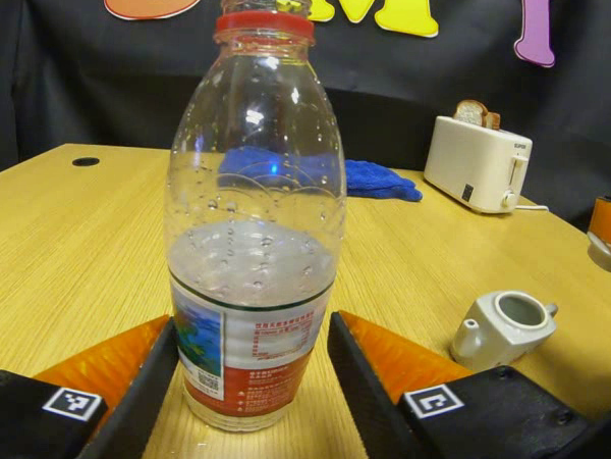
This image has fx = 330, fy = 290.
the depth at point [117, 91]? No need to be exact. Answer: around 517 mm
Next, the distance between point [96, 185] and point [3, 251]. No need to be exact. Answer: around 195 mm
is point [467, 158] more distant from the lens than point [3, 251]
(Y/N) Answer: Y
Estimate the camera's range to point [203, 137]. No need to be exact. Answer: around 80 mm
